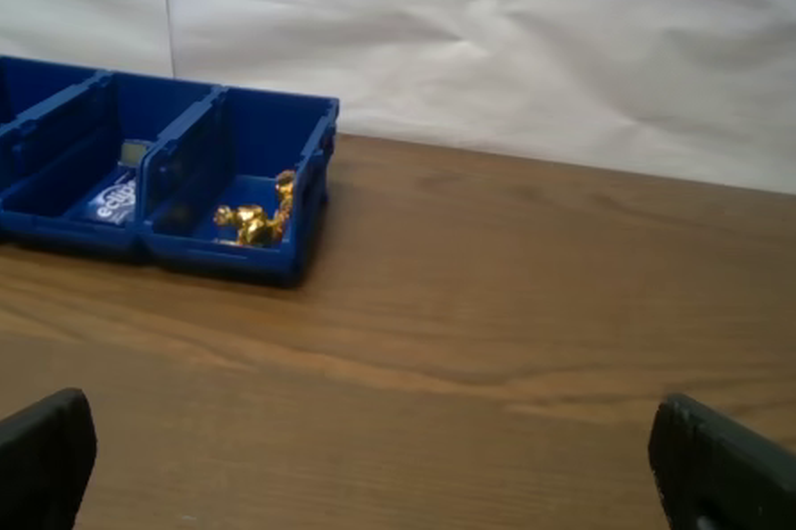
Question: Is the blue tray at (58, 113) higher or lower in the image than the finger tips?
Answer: Higher

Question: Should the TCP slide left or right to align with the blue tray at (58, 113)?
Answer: Left

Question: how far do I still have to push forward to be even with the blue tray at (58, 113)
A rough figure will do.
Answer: About 32 centimeters

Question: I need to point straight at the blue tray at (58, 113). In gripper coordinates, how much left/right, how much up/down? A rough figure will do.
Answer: Left by 23 centimeters, then down by 6 centimeters

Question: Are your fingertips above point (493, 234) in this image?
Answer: No

